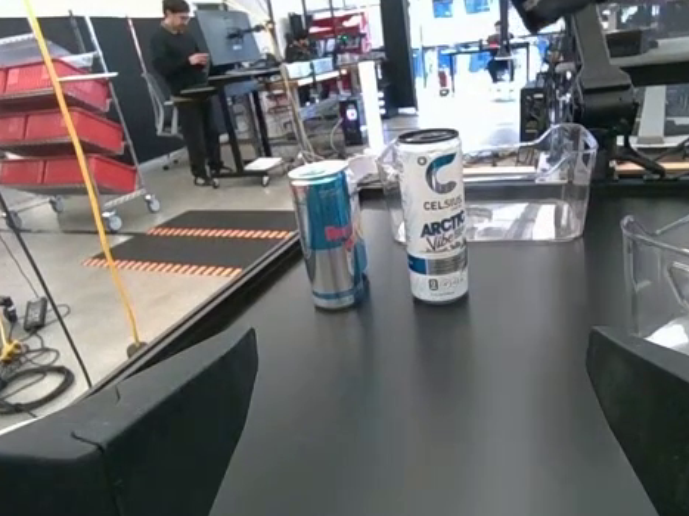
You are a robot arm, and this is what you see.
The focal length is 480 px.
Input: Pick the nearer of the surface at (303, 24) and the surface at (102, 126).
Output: Looks like the surface at (102, 126).
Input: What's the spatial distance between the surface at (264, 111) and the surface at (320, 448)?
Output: That's roughly 4.88m.
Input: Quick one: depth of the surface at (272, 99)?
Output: It's about 4.86m away.
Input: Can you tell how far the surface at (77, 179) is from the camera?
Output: Approximately 3.61m.
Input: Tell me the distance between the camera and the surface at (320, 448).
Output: It's roughly 0.31m from the lens.
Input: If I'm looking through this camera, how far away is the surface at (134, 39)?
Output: It's about 4.30m away.
